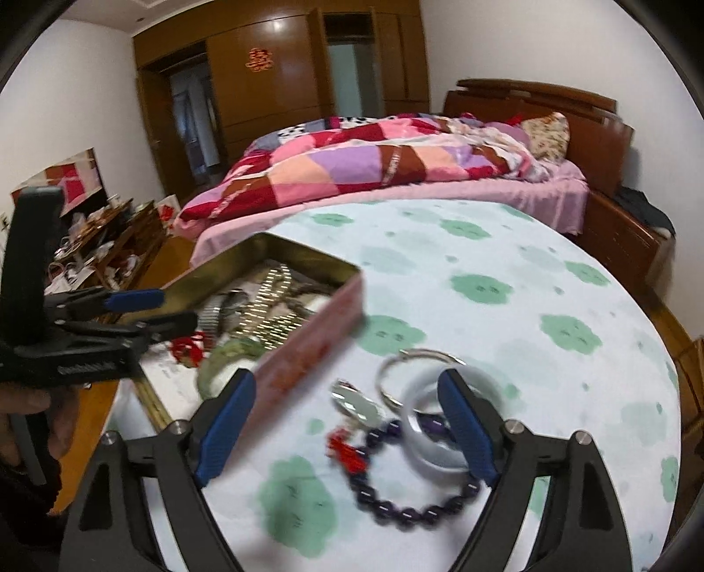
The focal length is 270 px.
Input: What's the range from the camera to the surface at <258, 110>?
Output: Roughly 96.3 in.
Input: what is distance of the surface at <330, 225> to the camera
Output: Roughly 14.6 in.
Input: What's the camera's distance to the surface at <192, 204>?
Output: Roughly 32.5 in.
